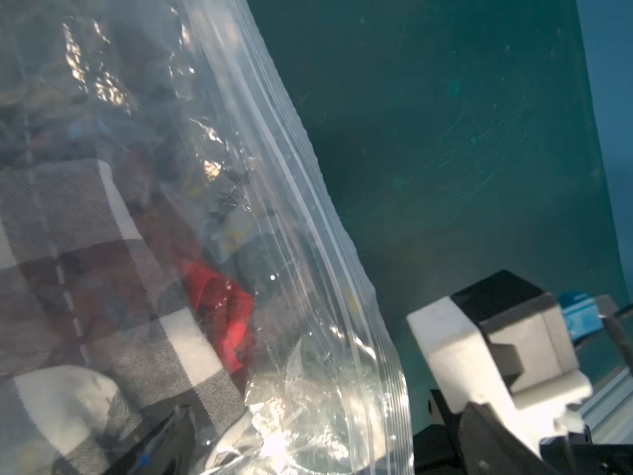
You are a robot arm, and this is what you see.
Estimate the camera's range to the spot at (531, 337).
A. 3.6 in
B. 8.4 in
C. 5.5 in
A
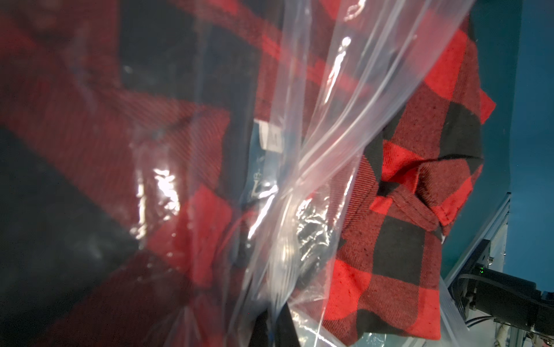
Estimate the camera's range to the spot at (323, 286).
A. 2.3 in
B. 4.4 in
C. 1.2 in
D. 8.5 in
B
